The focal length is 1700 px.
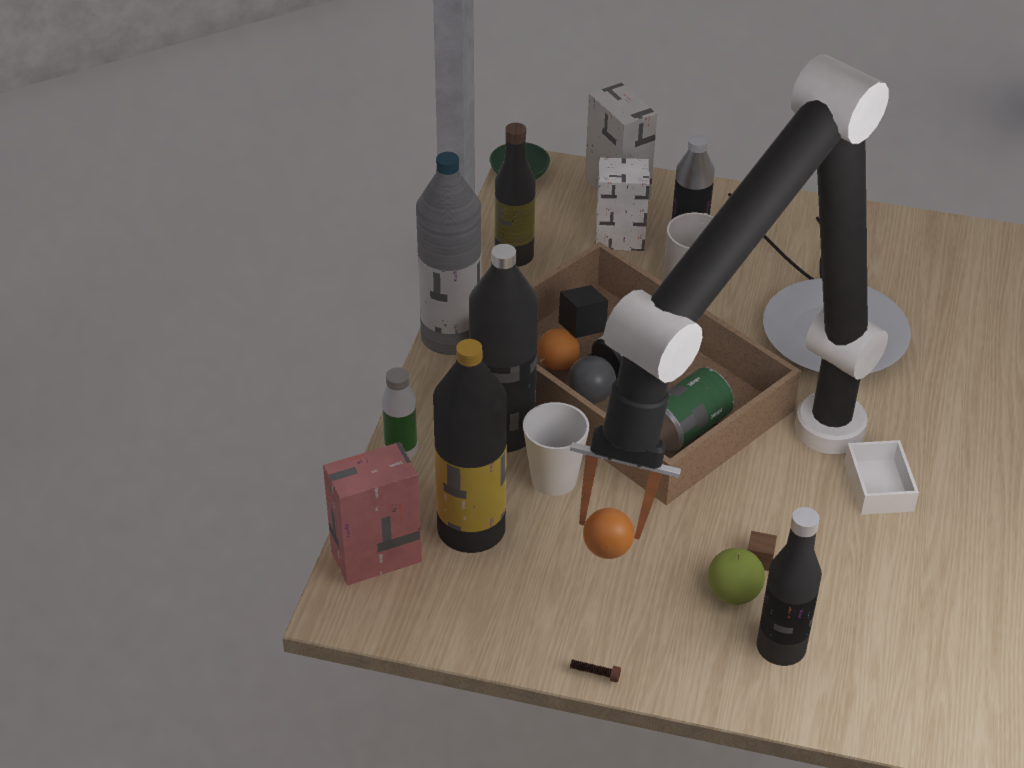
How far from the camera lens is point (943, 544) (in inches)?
85.36

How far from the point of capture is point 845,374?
2204mm

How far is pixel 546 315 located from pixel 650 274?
16.4cm

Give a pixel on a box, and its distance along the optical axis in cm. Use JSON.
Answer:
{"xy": [622, 203], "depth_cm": 253.4}

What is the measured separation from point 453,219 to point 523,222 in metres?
0.269

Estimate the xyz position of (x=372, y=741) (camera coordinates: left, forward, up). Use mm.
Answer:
(243, 2959, -623)

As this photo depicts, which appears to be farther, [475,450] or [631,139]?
[631,139]

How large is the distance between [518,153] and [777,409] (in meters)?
0.525

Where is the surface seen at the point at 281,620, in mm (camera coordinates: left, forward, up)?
(428, 3152, -439)

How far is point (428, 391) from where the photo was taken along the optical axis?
7.760 feet

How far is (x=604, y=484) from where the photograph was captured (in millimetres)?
2239

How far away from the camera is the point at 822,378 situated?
223.2cm

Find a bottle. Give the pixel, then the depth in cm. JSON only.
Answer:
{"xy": [447, 255], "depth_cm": 229.5}

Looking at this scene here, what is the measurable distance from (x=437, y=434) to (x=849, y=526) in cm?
55.9

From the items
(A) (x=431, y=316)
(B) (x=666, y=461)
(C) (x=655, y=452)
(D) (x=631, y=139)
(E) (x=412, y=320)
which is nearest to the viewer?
(C) (x=655, y=452)

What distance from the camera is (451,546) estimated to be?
2.154m

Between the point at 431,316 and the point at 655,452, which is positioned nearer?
the point at 655,452

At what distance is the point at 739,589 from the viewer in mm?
2052

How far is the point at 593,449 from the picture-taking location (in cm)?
190.1
